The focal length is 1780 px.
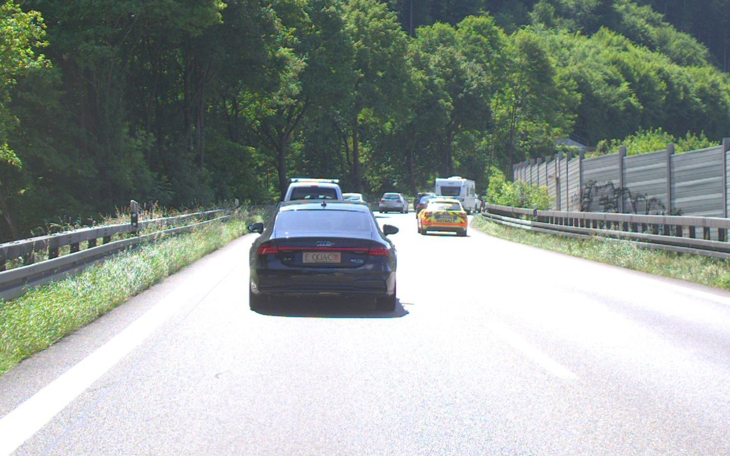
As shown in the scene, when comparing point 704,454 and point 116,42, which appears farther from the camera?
point 116,42

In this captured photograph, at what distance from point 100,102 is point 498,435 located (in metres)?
61.3

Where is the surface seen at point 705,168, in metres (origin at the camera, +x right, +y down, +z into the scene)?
(10.69, -1.86, 56.32)

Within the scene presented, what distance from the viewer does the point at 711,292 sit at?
28.9m

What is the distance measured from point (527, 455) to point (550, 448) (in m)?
0.37

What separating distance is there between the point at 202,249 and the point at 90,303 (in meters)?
15.7

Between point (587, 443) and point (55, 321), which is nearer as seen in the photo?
point (587, 443)

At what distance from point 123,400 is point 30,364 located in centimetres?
256

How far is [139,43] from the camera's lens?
72.9m

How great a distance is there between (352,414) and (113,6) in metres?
56.1

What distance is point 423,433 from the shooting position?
1155 centimetres

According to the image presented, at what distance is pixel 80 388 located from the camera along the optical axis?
45.4 ft

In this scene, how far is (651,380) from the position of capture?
15.1m

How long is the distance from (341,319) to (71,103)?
46356 mm

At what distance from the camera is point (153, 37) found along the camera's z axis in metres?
73.7

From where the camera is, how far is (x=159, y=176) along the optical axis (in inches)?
2760

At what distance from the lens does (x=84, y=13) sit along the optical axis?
67404mm

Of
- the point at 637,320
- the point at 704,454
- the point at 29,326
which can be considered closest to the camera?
the point at 704,454

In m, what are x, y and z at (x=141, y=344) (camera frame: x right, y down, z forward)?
(-2.24, 1.16, 17.80)

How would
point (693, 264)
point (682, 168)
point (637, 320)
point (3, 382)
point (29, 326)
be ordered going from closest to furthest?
point (3, 382) < point (29, 326) < point (637, 320) < point (693, 264) < point (682, 168)

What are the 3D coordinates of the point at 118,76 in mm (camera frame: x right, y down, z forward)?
(-9892, -6042, 71299)

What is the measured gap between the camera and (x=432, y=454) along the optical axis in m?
10.6

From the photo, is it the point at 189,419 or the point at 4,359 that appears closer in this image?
the point at 189,419
